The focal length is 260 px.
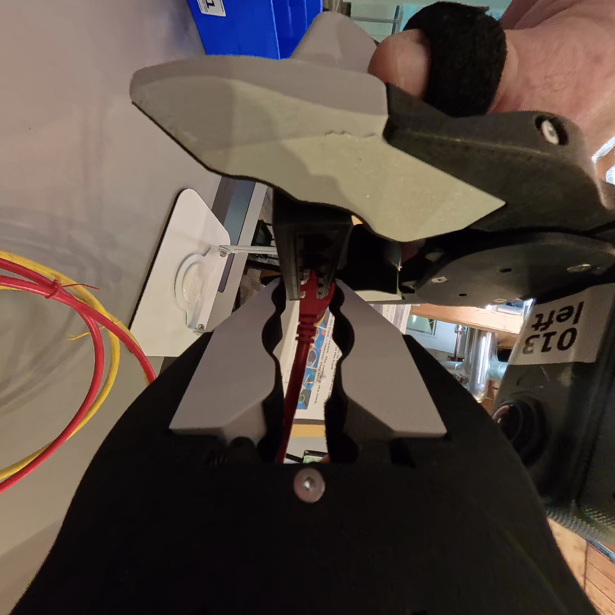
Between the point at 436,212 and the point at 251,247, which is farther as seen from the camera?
the point at 251,247

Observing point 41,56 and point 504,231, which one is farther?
point 41,56

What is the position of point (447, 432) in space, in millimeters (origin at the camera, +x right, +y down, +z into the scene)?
(34, 31, 63)

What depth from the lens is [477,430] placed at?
0.209ft

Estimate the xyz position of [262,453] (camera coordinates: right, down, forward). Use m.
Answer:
(-0.015, 0.049, 0.087)

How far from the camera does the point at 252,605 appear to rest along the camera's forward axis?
0.121ft

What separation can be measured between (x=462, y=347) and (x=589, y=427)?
4.290m

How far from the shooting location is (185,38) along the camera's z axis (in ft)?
0.936

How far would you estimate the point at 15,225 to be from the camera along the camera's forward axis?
0.179m

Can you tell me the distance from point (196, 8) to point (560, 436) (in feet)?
1.505

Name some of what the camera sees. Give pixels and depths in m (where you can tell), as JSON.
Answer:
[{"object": "red plug", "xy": [313, 289], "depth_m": 0.106}, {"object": "red ethernet cord", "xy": [294, 376]}, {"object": "switch", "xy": [313, 246], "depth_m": 0.090}, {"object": "white plate", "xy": [186, 253], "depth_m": 0.366}, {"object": "grey desk", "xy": [67, 149], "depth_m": 0.200}, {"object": "blue bin", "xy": [253, 27], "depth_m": 0.275}]

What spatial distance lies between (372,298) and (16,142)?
0.255 m

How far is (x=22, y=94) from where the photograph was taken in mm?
169

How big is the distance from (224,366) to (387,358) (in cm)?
5.2

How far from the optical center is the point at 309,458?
78.84 inches

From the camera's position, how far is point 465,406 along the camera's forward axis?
0.069 meters

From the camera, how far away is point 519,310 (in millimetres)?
2586

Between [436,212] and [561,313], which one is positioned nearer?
[436,212]
